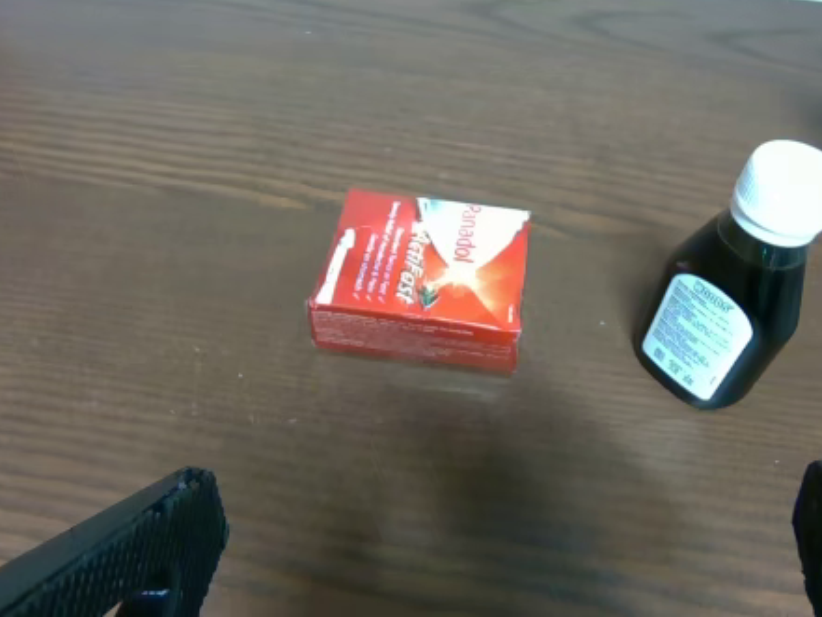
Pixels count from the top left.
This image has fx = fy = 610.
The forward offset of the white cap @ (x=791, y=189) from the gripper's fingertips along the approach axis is 10.6 cm.
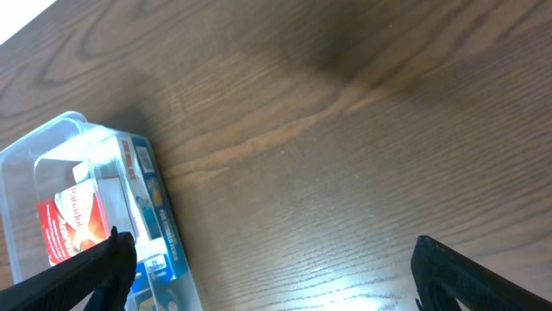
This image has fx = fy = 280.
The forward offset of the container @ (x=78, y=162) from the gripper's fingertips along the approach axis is 23.6 cm.
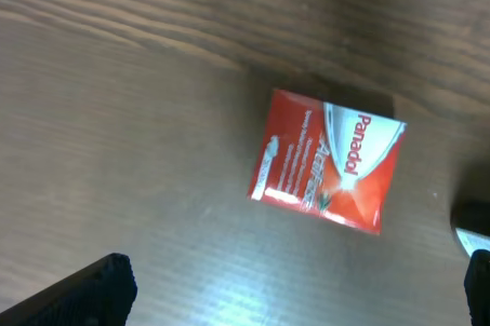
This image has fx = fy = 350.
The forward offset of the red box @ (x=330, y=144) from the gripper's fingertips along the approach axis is 12.3 cm.
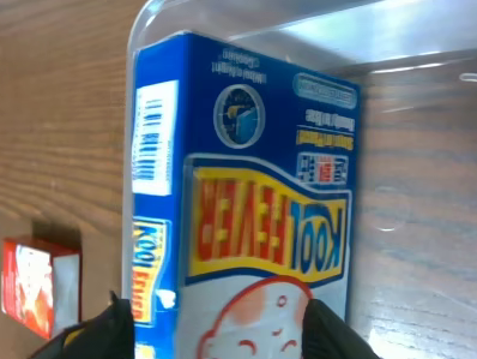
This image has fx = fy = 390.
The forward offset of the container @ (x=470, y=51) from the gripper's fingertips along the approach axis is 9.4 cm.
